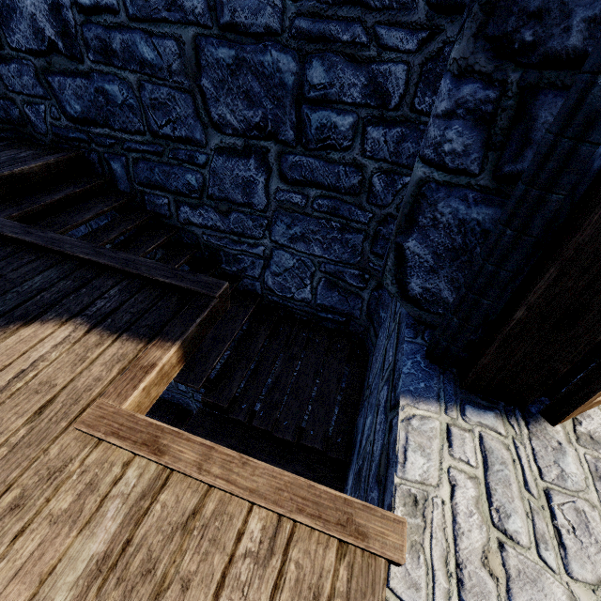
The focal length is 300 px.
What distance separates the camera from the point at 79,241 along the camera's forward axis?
2441 mm

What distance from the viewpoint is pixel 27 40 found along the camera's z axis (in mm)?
3443

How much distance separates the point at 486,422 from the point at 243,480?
52.0 inches

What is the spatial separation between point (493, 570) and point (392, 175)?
3.05 meters

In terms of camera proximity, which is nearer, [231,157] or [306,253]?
[231,157]

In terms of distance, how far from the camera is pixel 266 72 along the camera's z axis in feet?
9.55

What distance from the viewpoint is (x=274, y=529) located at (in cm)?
118

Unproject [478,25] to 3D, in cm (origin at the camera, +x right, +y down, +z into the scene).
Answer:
(74, -113, 124)

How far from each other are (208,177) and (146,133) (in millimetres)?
889

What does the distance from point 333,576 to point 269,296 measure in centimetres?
380

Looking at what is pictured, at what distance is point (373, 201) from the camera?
3332mm

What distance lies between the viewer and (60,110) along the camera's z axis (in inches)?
152

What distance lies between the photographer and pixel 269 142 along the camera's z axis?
3295 millimetres

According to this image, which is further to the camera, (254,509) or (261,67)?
(261,67)

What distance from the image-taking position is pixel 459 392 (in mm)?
1778

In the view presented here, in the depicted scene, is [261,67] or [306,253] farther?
[306,253]

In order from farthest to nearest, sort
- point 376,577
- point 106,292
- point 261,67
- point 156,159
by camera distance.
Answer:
point 156,159 → point 261,67 → point 106,292 → point 376,577

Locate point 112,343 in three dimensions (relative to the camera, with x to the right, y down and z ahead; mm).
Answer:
(-1131, 257, 1805)

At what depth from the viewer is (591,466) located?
1506mm

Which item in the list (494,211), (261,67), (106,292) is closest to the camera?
(494,211)

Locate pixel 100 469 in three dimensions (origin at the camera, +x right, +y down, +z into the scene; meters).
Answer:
(-0.85, 0.72, 1.29)

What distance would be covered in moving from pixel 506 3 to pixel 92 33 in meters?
3.99

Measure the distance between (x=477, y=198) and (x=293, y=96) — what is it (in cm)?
226
